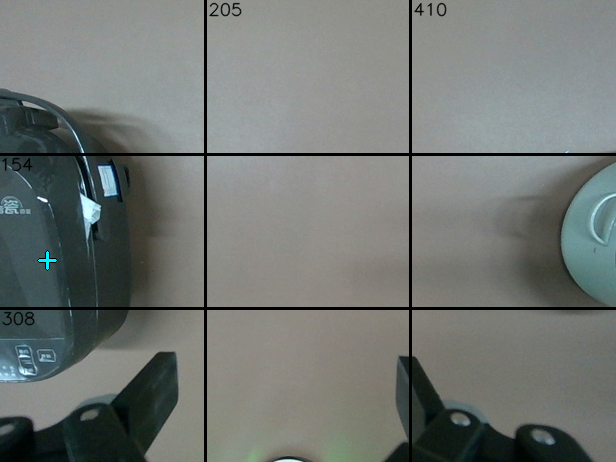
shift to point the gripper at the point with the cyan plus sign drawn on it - 32 cm left and 0 cm up.
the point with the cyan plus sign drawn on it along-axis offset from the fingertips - 30 cm.
